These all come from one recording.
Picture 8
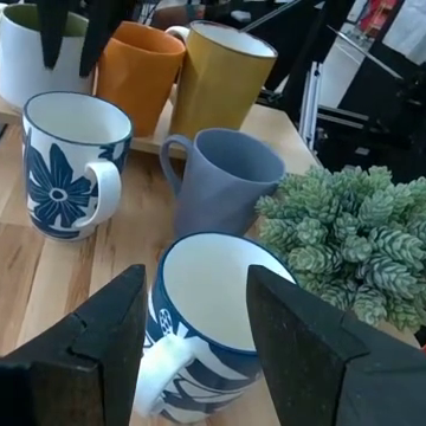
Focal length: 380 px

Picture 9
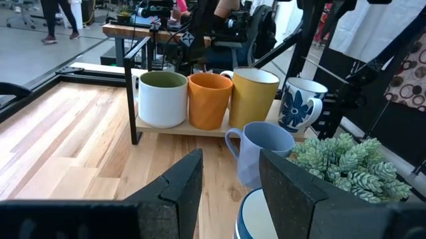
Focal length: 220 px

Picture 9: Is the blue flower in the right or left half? right
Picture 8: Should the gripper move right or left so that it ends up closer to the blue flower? left
